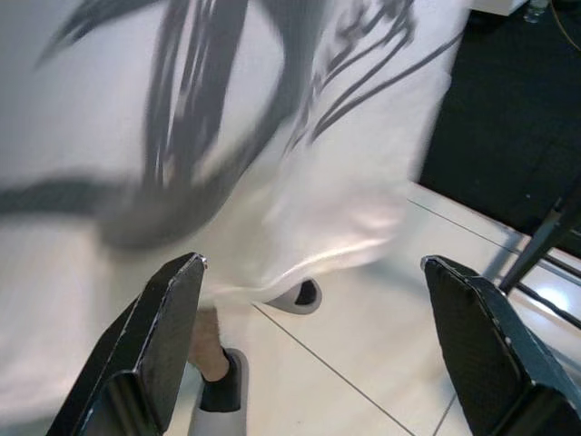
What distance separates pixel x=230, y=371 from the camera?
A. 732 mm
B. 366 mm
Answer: A.
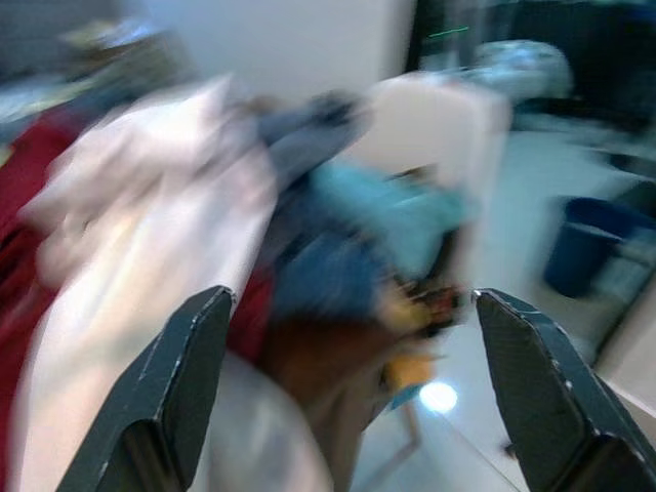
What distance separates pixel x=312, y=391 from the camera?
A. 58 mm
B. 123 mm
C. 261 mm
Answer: C.
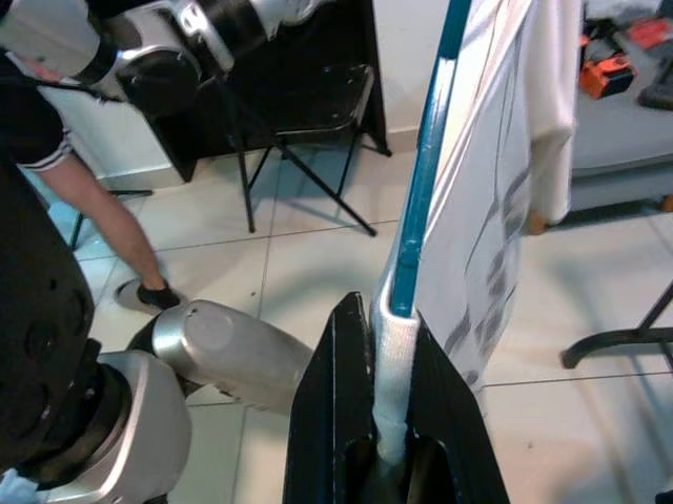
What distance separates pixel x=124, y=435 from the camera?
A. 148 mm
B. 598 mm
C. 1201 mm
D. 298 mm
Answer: D.
